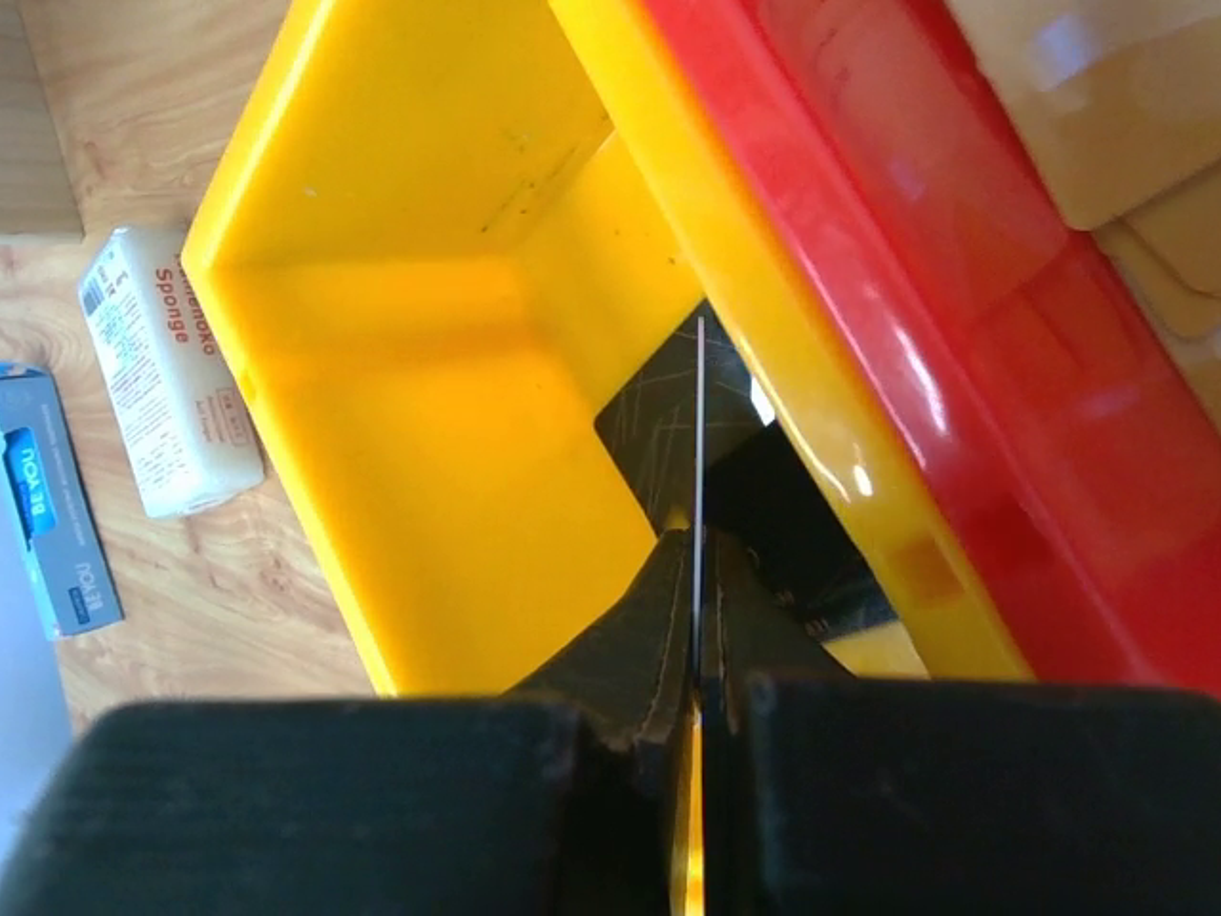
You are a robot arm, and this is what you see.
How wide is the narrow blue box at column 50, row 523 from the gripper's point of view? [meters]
0.045 meters
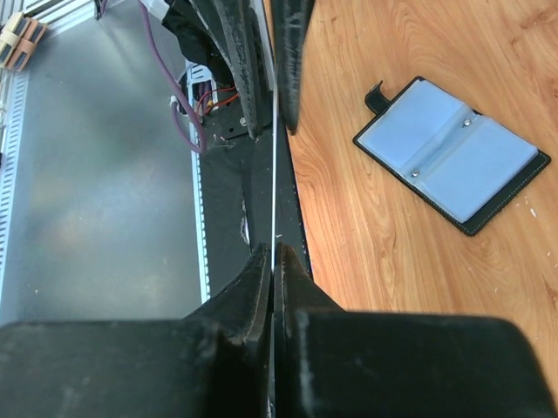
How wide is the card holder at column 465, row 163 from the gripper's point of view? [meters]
0.102 meters
